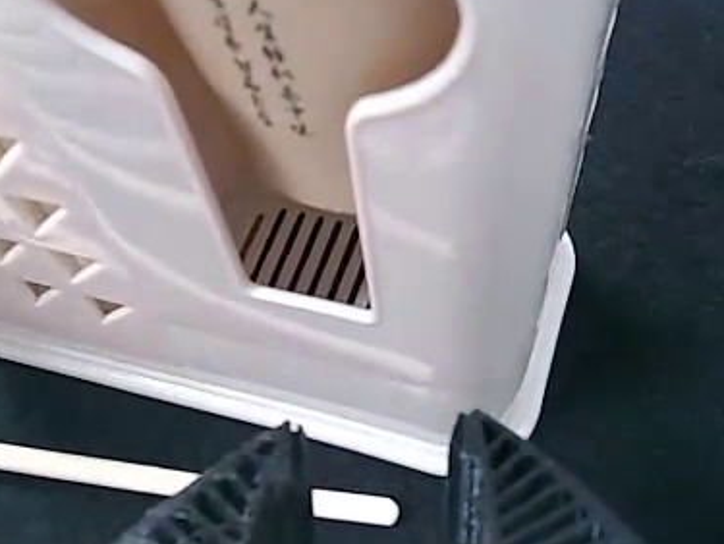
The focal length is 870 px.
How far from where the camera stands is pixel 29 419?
0.670ft

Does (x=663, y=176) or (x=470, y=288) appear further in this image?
(x=663, y=176)

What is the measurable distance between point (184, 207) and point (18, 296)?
0.070 metres

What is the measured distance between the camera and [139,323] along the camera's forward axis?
18.3 cm

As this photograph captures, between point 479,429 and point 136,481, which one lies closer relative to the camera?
point 479,429

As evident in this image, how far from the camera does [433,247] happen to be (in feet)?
0.415

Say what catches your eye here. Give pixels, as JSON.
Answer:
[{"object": "cup", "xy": [253, 20]}]

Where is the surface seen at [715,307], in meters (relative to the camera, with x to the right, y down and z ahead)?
(0.082, 0.008, 0.198)

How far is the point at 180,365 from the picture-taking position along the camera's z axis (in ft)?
0.640

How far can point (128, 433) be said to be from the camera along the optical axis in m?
0.199

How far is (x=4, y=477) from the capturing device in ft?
0.645

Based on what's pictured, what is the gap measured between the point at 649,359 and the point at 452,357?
63mm

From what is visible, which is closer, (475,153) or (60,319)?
(475,153)

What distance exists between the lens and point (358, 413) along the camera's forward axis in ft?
0.611

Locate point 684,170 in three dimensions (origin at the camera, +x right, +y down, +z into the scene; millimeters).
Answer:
(82, -26, 221)

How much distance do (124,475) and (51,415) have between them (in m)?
0.025

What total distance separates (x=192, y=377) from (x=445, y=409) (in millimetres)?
61

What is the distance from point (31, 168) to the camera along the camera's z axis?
14.4 centimetres
